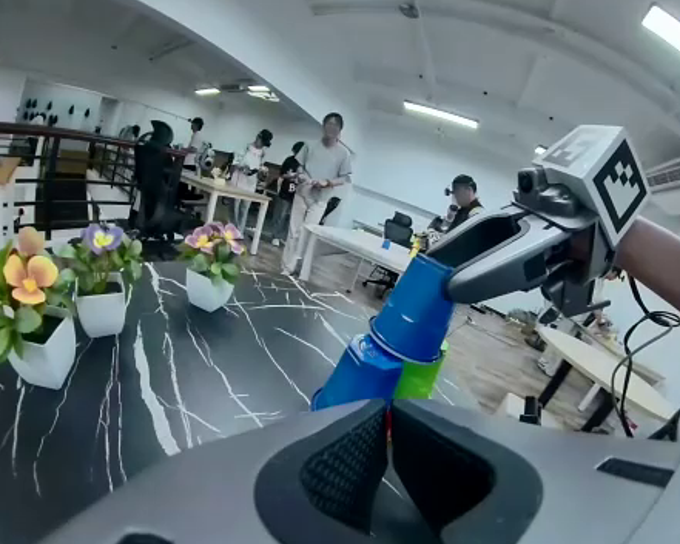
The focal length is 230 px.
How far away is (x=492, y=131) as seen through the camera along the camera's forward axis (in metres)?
3.308

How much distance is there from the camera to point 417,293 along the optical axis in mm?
167

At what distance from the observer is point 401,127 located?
4.273 m

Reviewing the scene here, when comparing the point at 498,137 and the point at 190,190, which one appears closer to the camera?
the point at 190,190

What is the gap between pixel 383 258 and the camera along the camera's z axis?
1.497m

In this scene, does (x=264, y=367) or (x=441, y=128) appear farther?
(x=441, y=128)

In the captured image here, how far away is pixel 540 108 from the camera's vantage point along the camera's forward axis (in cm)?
215.1

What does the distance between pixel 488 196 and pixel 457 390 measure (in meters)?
4.539

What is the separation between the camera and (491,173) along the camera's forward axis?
367.6 cm

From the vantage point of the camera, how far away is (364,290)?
10.013 feet

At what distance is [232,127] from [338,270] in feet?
14.537

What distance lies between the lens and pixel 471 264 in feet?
0.502

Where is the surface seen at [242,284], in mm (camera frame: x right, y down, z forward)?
(-233, 28, 555)

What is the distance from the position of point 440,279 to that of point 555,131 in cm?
438.5

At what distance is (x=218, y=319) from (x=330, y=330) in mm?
218

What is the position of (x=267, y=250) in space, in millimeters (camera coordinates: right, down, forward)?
(-1033, -309, 3338)

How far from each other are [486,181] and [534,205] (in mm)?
4715

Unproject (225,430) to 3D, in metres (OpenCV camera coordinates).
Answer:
(-0.129, 0.166, 0.215)

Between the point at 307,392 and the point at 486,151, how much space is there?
5002 mm

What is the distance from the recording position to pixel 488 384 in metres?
1.730

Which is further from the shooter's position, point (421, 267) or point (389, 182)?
point (389, 182)

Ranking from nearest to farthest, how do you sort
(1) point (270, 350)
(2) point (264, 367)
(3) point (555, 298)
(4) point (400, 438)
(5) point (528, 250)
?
(4) point (400, 438) → (5) point (528, 250) → (3) point (555, 298) → (2) point (264, 367) → (1) point (270, 350)

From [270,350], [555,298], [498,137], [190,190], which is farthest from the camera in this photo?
[498,137]
